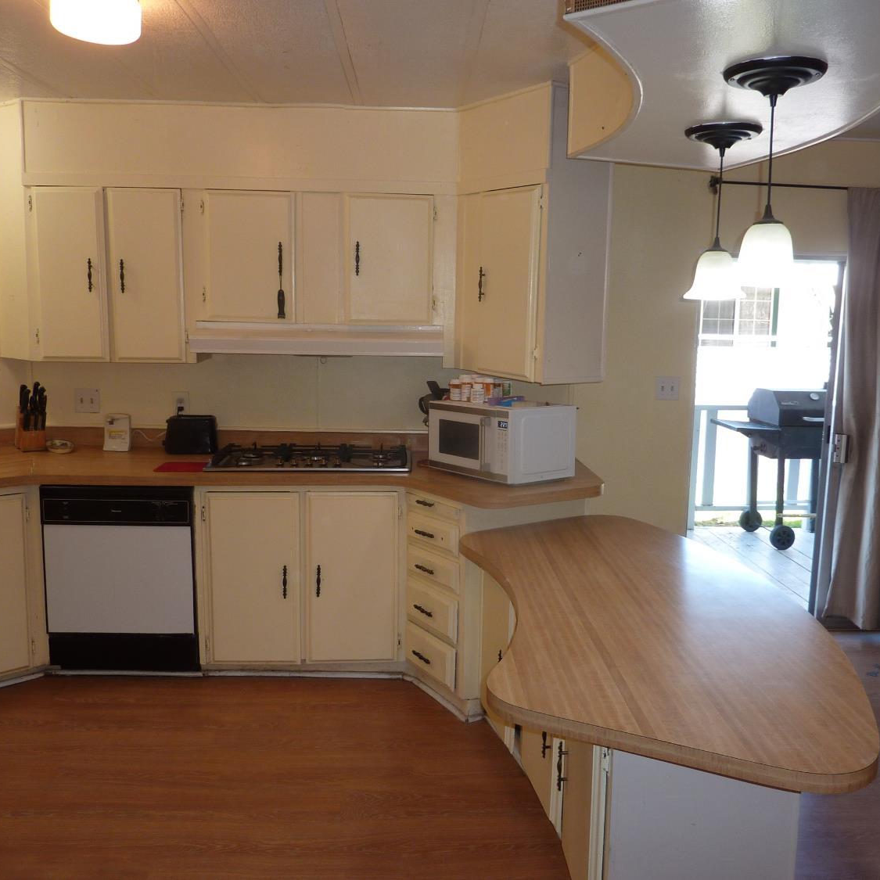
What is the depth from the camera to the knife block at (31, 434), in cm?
409.2
